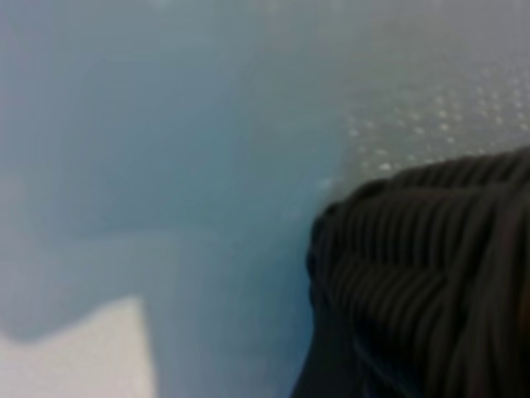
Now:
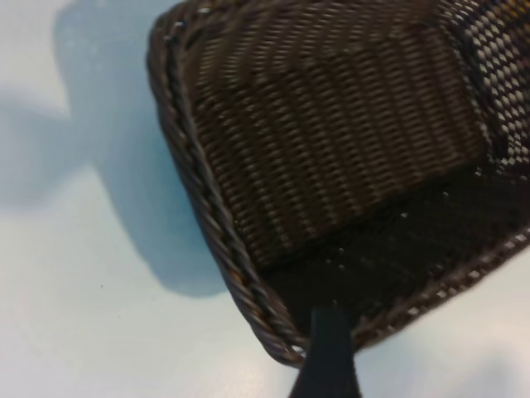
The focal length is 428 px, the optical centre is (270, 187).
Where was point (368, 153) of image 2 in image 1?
out of view
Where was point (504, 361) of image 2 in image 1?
out of view
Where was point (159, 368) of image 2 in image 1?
out of view
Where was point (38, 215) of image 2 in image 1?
out of view
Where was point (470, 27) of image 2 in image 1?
out of view
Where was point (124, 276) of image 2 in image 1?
out of view
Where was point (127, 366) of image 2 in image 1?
out of view
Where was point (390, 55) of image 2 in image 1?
out of view
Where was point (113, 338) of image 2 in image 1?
out of view
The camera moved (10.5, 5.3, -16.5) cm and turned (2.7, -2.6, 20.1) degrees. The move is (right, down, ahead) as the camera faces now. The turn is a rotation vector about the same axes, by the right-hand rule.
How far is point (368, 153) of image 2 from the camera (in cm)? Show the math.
In image 1: out of view, so can't triangulate
Estimated depth ~ 34.8 cm
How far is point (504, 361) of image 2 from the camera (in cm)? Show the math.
In image 1: out of view, so can't triangulate
Estimated depth ~ 39.5 cm
